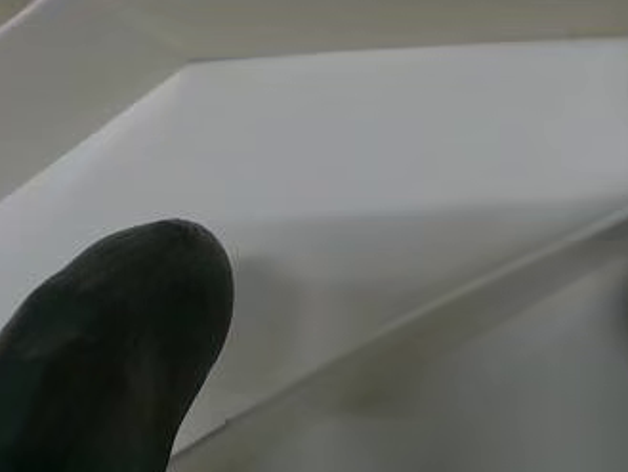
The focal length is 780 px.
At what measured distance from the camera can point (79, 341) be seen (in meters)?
0.068

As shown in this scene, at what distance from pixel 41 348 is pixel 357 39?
7.7 cm

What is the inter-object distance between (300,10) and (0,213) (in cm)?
6.9

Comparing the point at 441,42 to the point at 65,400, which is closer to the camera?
the point at 65,400

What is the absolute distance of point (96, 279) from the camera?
0.259 feet

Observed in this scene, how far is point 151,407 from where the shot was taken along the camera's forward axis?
3.20 inches

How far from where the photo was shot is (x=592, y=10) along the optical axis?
106 millimetres

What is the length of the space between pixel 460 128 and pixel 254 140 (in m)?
0.035

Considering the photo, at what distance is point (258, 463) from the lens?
0.114 m

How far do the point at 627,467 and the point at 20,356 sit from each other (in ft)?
0.247

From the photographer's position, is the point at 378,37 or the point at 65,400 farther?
the point at 378,37

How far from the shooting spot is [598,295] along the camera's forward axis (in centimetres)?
10.5

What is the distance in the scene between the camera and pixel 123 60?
13.5 cm

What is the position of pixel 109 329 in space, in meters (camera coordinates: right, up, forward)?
(-0.018, -0.008, 0.072)

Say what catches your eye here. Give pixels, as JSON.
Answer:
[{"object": "thin rib", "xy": [533, 285]}]

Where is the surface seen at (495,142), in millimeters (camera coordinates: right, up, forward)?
(28, 14, 115)

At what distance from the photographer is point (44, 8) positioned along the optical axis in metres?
0.123
